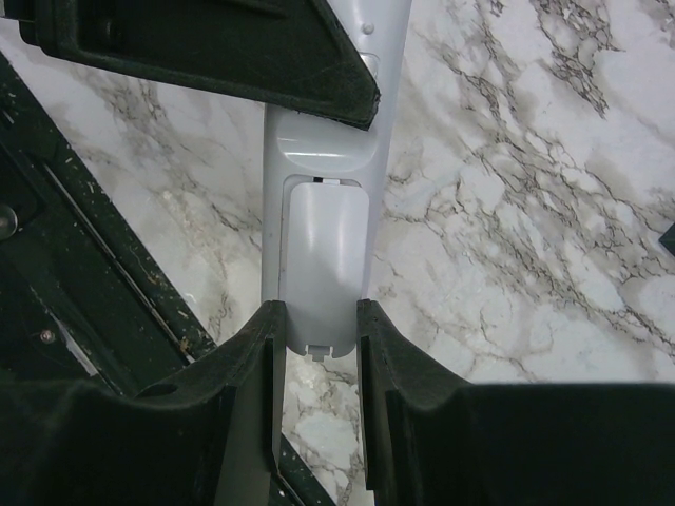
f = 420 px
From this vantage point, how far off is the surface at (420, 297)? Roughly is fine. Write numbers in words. thirty-five centimetres
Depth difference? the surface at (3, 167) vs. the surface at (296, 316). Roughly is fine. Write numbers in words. eighteen centimetres
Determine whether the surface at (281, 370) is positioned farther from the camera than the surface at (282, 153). nope
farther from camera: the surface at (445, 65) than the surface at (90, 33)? yep
